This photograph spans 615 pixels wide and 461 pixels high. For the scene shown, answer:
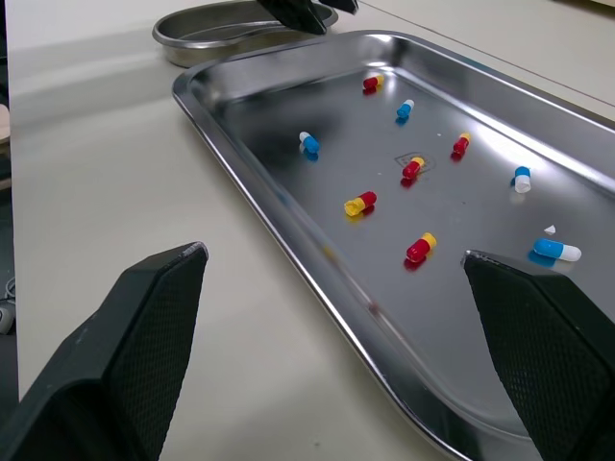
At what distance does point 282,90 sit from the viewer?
29.4 centimetres

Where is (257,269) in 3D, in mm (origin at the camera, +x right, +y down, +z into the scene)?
(-22, 16, 168)

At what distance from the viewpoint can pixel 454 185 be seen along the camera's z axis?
214mm

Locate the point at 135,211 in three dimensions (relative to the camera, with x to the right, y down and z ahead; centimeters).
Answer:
(-9.0, -1.2, 19.6)

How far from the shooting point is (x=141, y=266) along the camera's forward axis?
77 mm

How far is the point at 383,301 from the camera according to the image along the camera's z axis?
0.16m

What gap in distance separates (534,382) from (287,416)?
0.08m

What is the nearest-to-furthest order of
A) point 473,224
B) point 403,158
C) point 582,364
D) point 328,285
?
point 582,364, point 328,285, point 473,224, point 403,158

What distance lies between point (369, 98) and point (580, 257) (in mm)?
180

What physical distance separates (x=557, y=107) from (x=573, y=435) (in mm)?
225

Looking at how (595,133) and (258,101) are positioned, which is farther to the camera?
(258,101)

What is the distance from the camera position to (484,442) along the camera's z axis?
99 mm

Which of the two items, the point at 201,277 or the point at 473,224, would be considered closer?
the point at 201,277

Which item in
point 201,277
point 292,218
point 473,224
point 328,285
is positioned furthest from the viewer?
point 473,224

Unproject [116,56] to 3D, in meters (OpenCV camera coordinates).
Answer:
(-0.176, -0.166, 0.344)

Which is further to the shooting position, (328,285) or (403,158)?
(403,158)

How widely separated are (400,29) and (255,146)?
249 millimetres

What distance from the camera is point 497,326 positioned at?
8.6 centimetres

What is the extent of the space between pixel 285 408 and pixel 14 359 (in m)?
0.11

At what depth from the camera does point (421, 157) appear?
23.3cm

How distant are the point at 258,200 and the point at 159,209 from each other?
0.06m

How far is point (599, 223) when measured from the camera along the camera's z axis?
193 millimetres

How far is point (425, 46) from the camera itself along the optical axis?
11.51 inches
